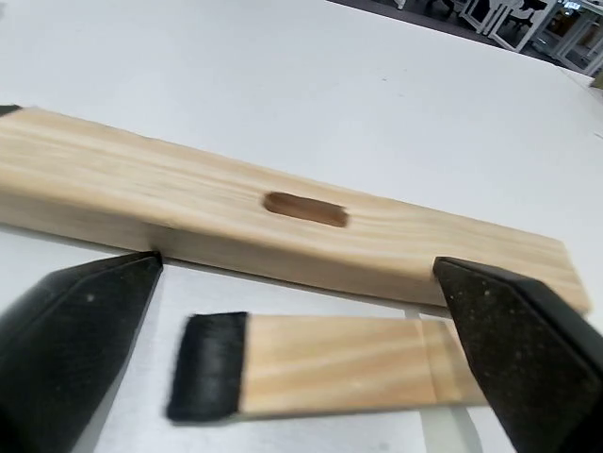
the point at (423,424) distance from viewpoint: 9cm
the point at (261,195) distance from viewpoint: 10cm
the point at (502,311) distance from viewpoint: 7cm
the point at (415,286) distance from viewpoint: 10cm
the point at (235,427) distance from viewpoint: 8cm
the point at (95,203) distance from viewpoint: 8cm
